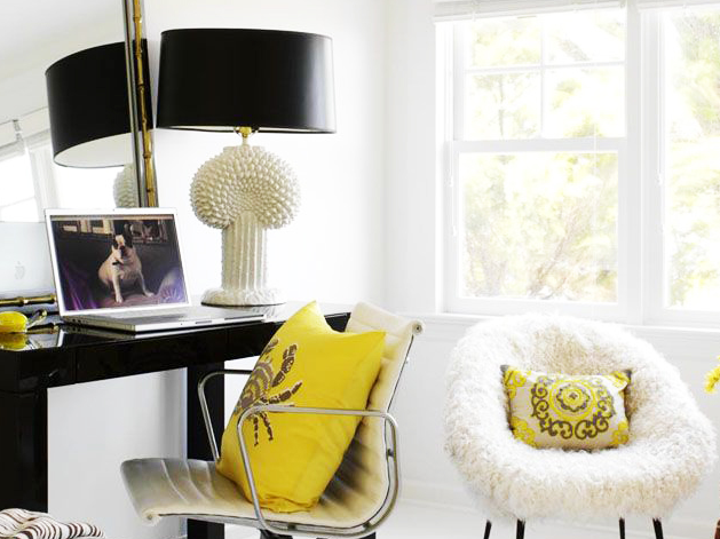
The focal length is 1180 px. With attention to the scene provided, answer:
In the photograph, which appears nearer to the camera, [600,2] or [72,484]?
[72,484]

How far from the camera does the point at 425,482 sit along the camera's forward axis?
4704 millimetres

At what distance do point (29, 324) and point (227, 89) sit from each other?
2.93 feet

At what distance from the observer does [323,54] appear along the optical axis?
3660 mm

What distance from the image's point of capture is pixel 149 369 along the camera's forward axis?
2941 millimetres

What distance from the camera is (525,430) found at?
3601 millimetres

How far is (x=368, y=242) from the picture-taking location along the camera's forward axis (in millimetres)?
4736

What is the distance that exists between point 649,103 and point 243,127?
160cm

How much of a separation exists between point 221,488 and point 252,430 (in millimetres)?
176

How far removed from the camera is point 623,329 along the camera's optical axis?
4072mm

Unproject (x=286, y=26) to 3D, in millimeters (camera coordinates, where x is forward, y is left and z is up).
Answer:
(4270, 259, 866)

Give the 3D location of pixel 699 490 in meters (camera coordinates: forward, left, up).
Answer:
(4.12, -1.21, -0.78)

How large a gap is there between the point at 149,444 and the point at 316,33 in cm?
147

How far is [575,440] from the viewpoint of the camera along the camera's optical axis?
3570 millimetres

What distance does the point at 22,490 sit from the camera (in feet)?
8.47

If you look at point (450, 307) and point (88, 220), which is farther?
point (450, 307)

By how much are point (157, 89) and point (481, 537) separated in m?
1.91

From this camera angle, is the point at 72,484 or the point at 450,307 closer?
the point at 72,484

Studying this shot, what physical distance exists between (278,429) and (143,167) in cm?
121

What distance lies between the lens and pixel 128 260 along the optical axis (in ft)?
11.0

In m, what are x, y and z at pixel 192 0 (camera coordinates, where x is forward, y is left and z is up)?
(3.89, 0.54, 0.87)
